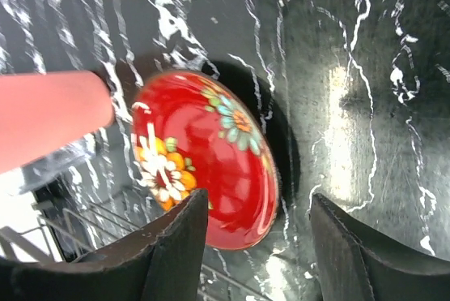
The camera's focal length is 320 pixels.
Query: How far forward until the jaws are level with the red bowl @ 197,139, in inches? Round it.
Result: The red bowl @ 197,139 is 4 inches ahead.
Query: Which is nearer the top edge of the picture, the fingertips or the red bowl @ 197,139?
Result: The red bowl @ 197,139 is closer to the top edge than the fingertips.
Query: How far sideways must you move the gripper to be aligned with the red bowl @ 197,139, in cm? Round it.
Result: 5 centimeters to the left, approximately.
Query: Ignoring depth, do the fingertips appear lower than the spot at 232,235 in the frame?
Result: No.
